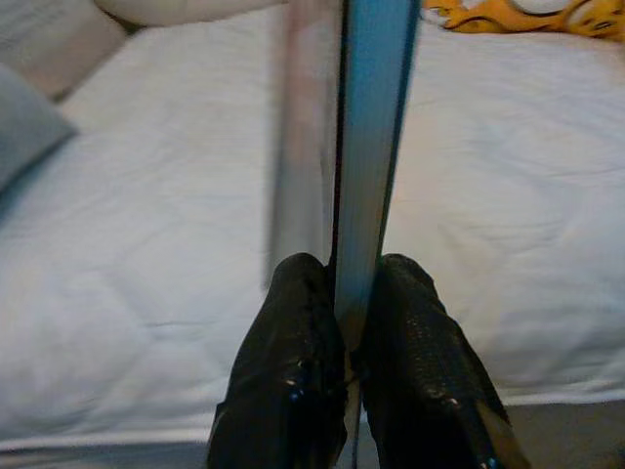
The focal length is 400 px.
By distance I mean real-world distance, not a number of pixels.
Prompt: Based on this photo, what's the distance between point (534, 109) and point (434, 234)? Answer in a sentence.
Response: The vector from point (534, 109) to point (434, 234) has a length of 27.4 centimeters.

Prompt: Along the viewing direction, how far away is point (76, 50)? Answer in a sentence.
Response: The range from the camera to point (76, 50) is 90.7 centimeters.

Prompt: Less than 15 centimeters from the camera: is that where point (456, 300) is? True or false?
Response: false

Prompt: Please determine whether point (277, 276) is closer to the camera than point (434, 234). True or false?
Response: true

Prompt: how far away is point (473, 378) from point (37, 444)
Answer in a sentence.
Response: The straight-line distance between point (37, 444) and point (473, 378) is 37.8 centimeters.

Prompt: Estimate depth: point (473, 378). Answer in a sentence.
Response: From the viewpoint of this photo, point (473, 378) is 6.1 centimeters away.

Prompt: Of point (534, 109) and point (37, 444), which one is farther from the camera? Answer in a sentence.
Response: Of the two, point (37, 444) and point (534, 109), the farther is point (534, 109).

